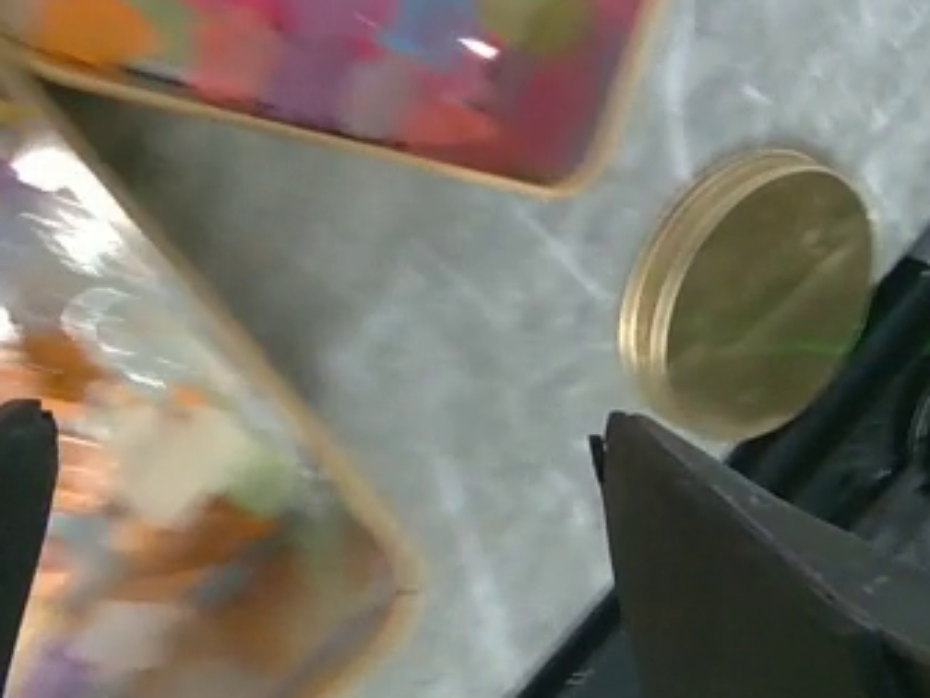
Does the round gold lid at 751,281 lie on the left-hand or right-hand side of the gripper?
Going by the photo, right.

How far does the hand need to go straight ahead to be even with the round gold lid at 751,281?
It's 11.4 cm.

